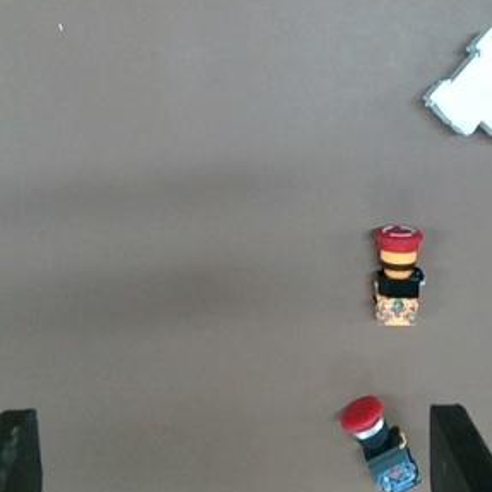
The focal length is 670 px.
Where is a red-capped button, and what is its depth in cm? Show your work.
Position in the image: (364, 414)
Opposite edges: (341, 425), (381, 405)
Size in the image = √((381 − 341)² + (425 − 405)²) = 45 px
Real size ≈ 3.7 cm
Distance = focal length × real size / size in the image = 670 × 3.7 / 45 = 55.1 cm
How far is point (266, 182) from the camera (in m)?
0.558
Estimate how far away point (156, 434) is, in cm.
58.9
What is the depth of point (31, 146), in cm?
56.2
